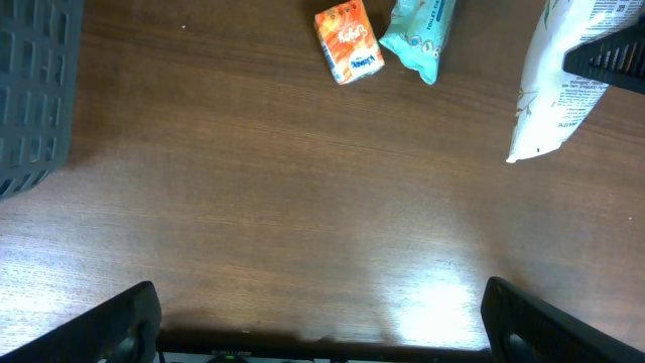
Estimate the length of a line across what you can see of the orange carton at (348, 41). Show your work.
True span ≈ 5.4 cm
Opposite edges: (323, 51), (371, 33)
Apparent span = √((371 - 323)² + (51 - 33)²) = 51 px
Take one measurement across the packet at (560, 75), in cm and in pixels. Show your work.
True span ≈ 6.9 cm
Opposite edges: (525, 61), (604, 93)
Apparent span = √((604 - 525)² + (93 - 61)²) = 85 px
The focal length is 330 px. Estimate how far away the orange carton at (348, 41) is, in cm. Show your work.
Distance from the camera = focal length × true span / apparent span = 330 × 5.4 / 51 = 34.9 cm
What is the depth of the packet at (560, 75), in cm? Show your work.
Distance from the camera = focal length × true span / apparent span = 330 × 6.9 / 85 = 26.8 cm
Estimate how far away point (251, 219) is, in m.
0.38
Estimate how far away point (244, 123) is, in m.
0.36
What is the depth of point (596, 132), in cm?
43.5
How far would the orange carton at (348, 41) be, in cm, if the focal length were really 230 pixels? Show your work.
Distance from the camera = focal length × true span / apparent span = 230 × 5.4 / 51 = 24.4 cm
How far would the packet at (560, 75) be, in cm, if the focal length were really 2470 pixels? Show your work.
Distance from the camera = focal length × true span / apparent span = 2470 × 6.9 / 85 = 200.5 cm
